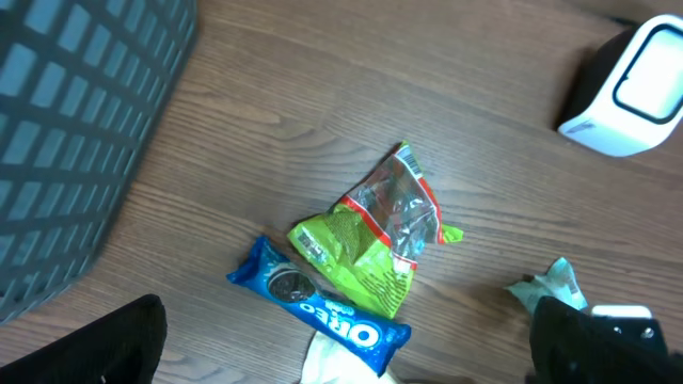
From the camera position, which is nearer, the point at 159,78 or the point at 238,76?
the point at 159,78

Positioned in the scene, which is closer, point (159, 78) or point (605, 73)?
point (159, 78)

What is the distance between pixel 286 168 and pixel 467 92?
0.759 ft

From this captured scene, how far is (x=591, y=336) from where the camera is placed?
73mm

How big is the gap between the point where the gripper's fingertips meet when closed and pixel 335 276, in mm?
279

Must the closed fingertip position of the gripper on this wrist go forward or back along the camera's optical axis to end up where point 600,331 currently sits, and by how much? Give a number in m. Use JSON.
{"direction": "back", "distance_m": 0.023}

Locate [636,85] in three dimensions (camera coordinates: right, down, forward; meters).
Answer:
(0.298, -0.109, 0.349)

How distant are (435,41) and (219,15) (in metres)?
0.253

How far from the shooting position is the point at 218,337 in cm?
37.9

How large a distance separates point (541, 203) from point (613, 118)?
4.47 inches

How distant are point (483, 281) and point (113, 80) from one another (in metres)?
0.410

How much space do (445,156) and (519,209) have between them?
10.9cm

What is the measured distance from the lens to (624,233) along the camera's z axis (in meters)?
0.417

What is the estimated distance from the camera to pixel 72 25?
19.6cm

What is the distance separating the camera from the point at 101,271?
37.3 centimetres

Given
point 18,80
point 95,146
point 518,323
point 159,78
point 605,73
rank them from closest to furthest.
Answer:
point 18,80
point 95,146
point 159,78
point 605,73
point 518,323

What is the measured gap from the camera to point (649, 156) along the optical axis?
0.424 meters

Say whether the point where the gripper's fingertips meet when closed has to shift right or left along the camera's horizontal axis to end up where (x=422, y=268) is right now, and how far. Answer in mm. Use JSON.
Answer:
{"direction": "right", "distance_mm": 92}

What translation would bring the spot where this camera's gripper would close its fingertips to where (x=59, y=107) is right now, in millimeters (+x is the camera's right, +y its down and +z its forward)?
(-174, -87, 116)

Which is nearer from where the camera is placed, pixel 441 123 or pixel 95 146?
pixel 95 146

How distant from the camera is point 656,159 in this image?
1.391 feet

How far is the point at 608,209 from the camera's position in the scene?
1.369ft

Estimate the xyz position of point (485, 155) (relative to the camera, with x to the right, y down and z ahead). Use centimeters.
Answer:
(16.8, -4.5, 40.9)

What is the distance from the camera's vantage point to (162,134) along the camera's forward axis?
15.05 inches

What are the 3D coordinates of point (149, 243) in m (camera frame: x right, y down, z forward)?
(-0.211, 0.055, 0.378)

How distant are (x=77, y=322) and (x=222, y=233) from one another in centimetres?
18.0

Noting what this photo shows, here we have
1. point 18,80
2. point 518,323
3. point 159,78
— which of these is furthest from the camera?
point 518,323
